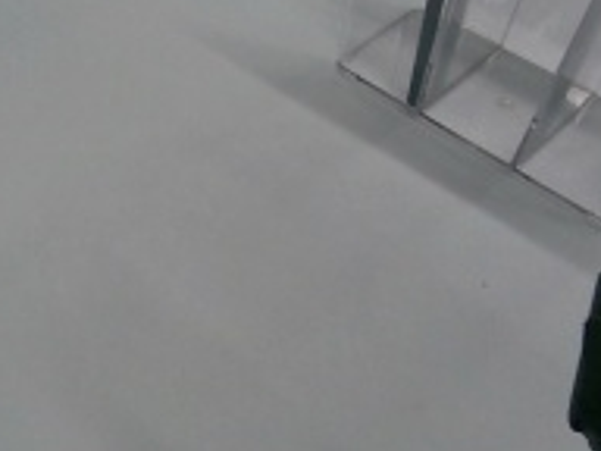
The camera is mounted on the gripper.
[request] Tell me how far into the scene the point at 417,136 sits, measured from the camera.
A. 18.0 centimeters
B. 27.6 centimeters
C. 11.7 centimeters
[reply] B
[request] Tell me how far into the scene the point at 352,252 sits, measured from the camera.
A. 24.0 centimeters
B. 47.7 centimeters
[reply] A
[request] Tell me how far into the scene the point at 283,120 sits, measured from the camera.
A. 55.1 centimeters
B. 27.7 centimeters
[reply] B
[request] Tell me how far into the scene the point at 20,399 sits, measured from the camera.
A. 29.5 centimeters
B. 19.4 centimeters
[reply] B
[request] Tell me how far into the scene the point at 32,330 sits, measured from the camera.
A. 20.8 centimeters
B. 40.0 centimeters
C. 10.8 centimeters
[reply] A
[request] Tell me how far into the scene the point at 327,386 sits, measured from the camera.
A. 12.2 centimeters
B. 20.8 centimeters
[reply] B
